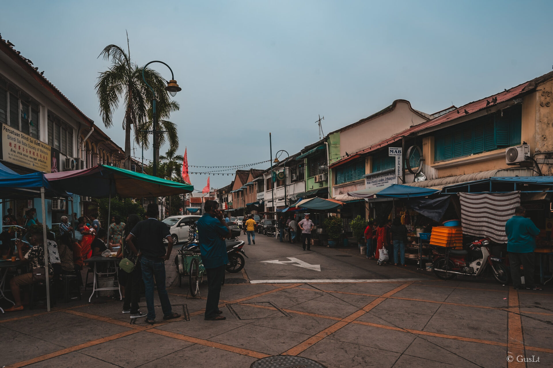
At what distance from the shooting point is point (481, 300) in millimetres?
7422

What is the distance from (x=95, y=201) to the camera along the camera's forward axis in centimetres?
2031

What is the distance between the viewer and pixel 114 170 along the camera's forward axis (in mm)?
7922

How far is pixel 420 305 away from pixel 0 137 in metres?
12.0

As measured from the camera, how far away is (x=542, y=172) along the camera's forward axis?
10.3 metres

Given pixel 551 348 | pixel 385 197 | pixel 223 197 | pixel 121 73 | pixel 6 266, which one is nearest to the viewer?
pixel 551 348

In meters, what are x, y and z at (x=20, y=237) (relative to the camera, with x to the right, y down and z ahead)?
(-6.26, 1.31, 9.09)

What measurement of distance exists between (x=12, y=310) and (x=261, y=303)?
4.49 meters

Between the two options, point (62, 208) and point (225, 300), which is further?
point (62, 208)

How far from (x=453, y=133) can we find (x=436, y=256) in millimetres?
5498

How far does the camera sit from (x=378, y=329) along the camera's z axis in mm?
5504

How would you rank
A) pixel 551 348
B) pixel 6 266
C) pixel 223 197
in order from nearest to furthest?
pixel 551 348, pixel 6 266, pixel 223 197

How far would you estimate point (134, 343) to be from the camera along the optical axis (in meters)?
4.88

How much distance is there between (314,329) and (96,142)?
21.2 m

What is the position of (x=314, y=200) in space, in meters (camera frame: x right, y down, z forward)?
(1.98, 0.87, 19.52)

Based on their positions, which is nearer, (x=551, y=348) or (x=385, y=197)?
(x=551, y=348)

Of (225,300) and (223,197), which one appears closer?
(225,300)

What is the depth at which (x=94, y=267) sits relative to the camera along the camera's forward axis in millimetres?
7473

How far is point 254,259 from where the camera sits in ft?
47.3

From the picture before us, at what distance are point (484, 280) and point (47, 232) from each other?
1032 centimetres

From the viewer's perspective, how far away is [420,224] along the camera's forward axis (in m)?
12.8

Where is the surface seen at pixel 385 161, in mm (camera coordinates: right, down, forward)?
(5493, -1110, 18703)

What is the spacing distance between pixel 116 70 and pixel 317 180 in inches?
606
